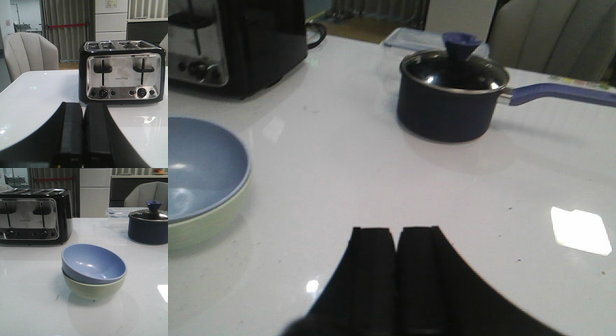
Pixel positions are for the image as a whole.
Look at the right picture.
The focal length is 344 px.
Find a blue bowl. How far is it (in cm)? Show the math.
Position in the image: (196, 172)
Endpoints: (209, 121), (209, 239)
Apparent span = 239 - 121 = 118 px
Physical span ≈ 12.5 cm
Depth = focal length × physical span / apparent span = 344 × 12.5 / 118 = 36.4 cm
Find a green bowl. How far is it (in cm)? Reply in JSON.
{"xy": [206, 221], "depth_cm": 30.1}
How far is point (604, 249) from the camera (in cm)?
39.2
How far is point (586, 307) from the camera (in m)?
0.327
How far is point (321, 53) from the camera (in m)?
0.811
